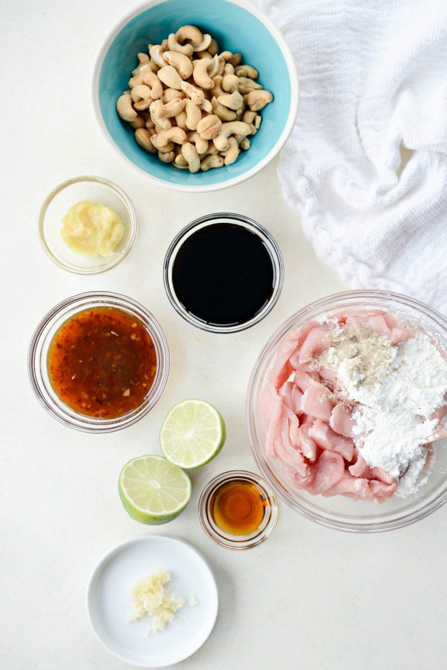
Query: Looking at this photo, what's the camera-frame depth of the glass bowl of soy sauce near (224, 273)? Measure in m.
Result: Roughly 0.563 m from the viewpoint.
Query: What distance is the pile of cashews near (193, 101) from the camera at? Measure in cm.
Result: It's 51.7 cm away.
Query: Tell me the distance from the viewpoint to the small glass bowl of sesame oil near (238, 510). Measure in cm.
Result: Close to 59.5 cm.
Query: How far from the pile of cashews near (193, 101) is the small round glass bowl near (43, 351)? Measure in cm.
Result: Around 21.7 cm.
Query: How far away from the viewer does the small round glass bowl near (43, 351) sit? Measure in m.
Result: It's about 0.584 m away.
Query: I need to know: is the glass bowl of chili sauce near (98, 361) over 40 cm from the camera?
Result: Yep
